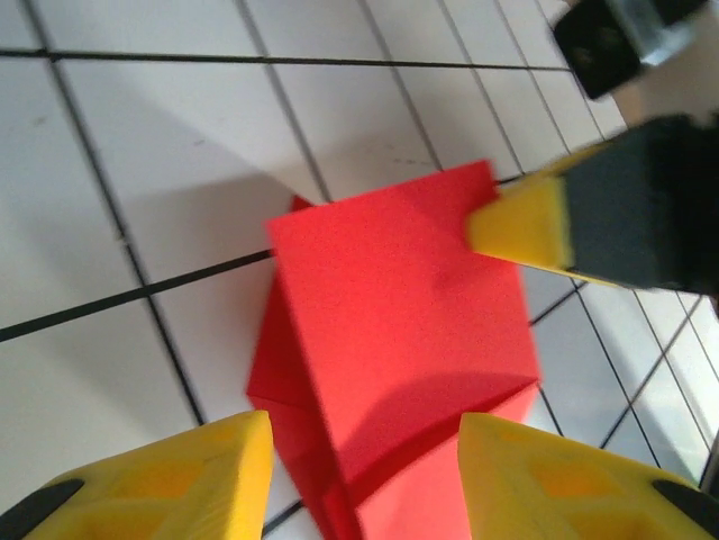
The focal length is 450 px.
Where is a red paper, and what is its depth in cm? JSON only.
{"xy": [396, 329], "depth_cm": 16.5}
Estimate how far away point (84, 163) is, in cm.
16.7
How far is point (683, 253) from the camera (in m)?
0.163
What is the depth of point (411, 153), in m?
0.283
